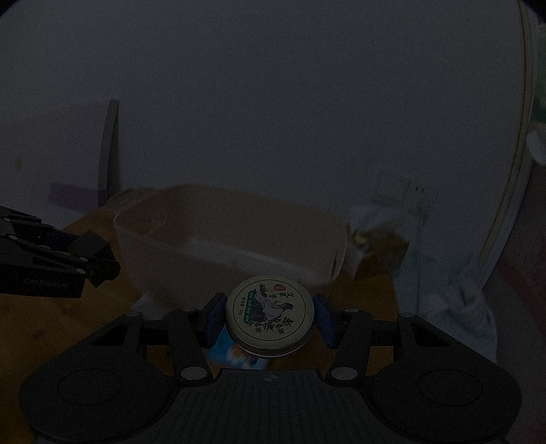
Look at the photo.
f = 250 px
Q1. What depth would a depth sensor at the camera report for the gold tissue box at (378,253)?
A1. Depth: 43.1 cm.

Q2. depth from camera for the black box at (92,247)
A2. I'd say 17.8 cm.

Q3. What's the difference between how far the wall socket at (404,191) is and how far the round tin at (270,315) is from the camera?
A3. Just about 43.7 cm.

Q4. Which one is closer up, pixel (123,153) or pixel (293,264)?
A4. Closer: pixel (293,264)

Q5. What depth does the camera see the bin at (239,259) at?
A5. I'd say 44.9 cm.

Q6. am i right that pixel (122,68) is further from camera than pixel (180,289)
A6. yes

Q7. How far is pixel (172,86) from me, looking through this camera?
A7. Looks like 57.3 cm.

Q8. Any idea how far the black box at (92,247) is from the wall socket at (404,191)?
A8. My estimate is 62.8 cm.

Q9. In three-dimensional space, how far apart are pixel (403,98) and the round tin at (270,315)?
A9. ~58.7 cm

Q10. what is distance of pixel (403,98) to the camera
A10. The camera is 46.7 cm from pixel (403,98).

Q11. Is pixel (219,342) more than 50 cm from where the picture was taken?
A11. no

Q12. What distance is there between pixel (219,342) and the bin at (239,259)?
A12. That's roughly 19.7 cm.

